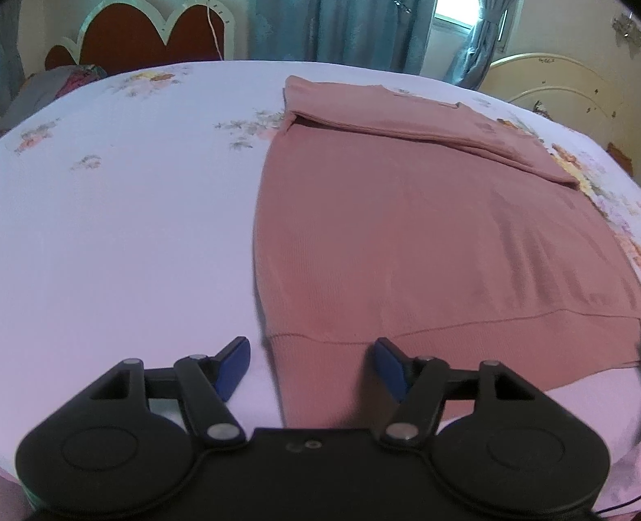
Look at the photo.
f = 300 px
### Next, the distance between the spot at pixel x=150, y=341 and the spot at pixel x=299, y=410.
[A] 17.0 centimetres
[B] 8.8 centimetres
B

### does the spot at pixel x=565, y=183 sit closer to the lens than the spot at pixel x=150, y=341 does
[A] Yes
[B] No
B

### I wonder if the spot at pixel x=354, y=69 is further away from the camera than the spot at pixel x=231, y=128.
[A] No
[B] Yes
B

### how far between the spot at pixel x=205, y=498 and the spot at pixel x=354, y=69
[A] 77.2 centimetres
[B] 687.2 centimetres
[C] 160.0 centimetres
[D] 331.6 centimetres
A

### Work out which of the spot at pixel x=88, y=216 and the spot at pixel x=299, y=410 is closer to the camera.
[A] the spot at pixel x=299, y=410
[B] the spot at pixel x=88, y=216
A

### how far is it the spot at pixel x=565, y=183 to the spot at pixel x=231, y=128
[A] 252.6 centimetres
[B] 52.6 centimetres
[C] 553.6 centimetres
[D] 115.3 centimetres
B

